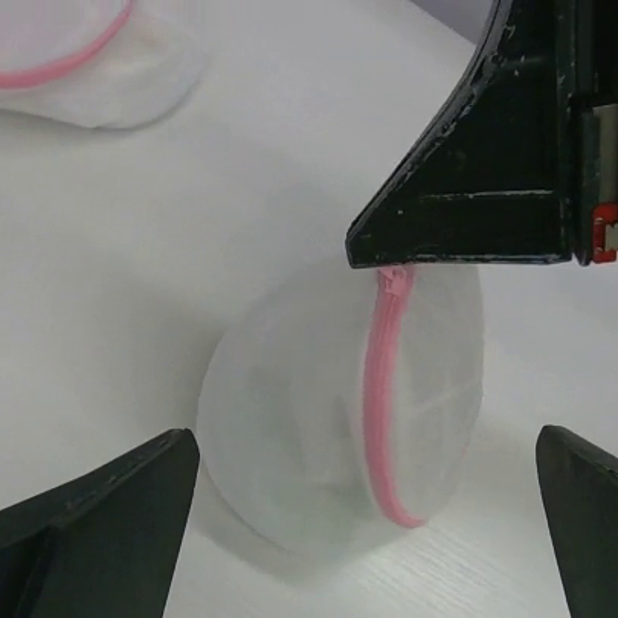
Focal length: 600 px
Moving forward 5 centimetres along where it's aimed, does the hand stay short of the pink zipper at (394, 278)?
Options: No | Yes
-> Yes
How far does the hand need to go straight ahead to be even with the bag at (80, 61)?
Options: 16.9 centimetres | 29.5 centimetres | 51.4 centimetres | 9.7 centimetres
-> 29.5 centimetres
Which way is the bag at (80, 61) from the fingertips, left or right, and how far?
Options: 17.7 centimetres to the right | 17.7 centimetres to the left
-> 17.7 centimetres to the left
